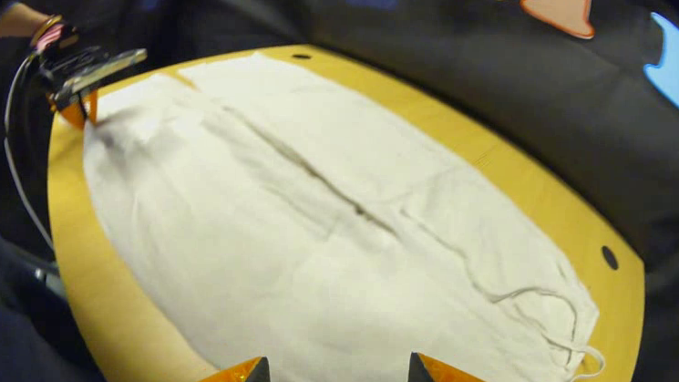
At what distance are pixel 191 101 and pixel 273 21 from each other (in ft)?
1.630

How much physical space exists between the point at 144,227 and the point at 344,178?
0.228 m

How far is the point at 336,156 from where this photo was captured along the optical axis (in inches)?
14.41

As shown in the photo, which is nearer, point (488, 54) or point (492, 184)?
point (492, 184)

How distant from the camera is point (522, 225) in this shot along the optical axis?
0.316 metres

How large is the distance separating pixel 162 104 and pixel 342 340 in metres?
0.545

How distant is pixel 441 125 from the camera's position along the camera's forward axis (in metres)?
0.488

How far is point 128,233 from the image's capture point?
0.243 m

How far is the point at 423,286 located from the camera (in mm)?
240

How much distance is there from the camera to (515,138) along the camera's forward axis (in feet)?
1.787

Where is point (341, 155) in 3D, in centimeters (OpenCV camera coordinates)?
(0.2, -5.1, 36.8)

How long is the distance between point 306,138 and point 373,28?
1.522ft

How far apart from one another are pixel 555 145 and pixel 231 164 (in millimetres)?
592

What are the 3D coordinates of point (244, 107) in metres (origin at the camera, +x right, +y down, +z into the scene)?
(-0.155, -0.164, 0.455)

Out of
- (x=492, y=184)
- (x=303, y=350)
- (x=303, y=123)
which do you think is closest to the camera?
(x=303, y=350)

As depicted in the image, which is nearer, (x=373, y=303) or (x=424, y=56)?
(x=373, y=303)

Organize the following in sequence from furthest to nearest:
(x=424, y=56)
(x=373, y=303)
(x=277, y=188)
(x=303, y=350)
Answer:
1. (x=424, y=56)
2. (x=277, y=188)
3. (x=373, y=303)
4. (x=303, y=350)

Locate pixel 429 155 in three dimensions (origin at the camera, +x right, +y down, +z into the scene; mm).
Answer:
(123, -58, 389)

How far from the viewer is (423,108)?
53.3cm

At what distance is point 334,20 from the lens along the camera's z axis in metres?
0.672

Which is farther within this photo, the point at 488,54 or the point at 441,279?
the point at 488,54

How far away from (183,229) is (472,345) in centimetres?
29.6

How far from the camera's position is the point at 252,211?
11.26 inches
